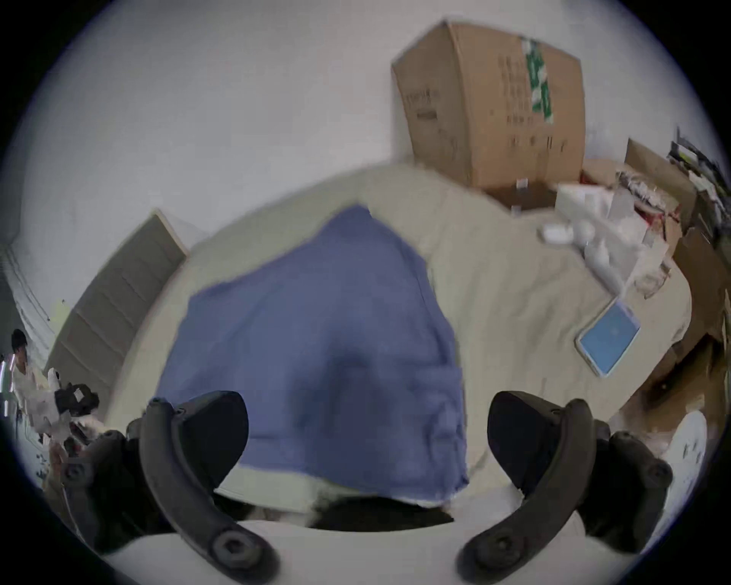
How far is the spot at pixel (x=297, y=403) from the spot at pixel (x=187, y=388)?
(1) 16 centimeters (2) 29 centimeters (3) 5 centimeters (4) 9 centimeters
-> (2) 29 centimeters
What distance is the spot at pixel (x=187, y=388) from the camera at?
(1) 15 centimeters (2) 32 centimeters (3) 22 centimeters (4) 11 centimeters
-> (2) 32 centimeters
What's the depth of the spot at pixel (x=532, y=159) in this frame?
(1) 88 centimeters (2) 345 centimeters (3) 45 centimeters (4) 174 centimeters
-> (3) 45 centimeters
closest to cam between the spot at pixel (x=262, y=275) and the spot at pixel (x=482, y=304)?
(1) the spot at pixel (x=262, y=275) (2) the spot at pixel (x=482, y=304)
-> (2) the spot at pixel (x=482, y=304)
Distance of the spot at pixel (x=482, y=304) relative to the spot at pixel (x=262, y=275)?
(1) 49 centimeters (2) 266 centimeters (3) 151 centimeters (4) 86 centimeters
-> (1) 49 centimeters
